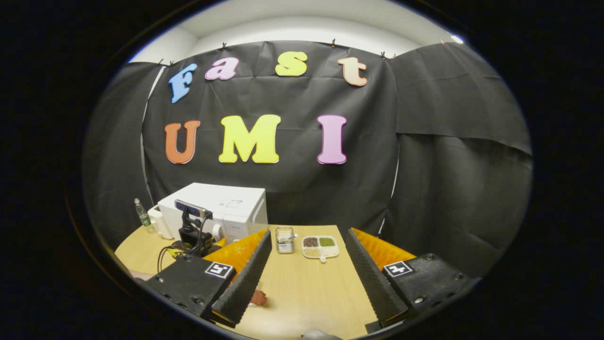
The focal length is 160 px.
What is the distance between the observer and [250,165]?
81.9 cm

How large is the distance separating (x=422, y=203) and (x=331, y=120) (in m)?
0.742

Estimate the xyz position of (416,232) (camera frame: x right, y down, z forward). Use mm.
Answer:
(640, 380, 616)

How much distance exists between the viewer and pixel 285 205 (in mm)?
877

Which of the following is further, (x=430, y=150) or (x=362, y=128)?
(x=362, y=128)

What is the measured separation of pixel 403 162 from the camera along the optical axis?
0.783 metres

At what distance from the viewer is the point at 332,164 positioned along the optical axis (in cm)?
83.8

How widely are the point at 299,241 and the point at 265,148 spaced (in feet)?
1.907

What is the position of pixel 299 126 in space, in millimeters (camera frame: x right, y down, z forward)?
(-25, -294, 799)

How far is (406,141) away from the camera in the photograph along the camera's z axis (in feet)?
2.444

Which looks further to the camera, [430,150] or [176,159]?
[176,159]

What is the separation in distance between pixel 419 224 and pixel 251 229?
2.768ft

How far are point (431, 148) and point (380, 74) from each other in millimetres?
658

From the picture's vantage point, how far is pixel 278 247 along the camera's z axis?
53.8 centimetres

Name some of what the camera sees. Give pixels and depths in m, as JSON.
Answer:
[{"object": "microwave", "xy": [222, 210], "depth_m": 0.436}]

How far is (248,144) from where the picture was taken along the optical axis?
0.799 m

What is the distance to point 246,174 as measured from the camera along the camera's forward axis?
0.826 metres
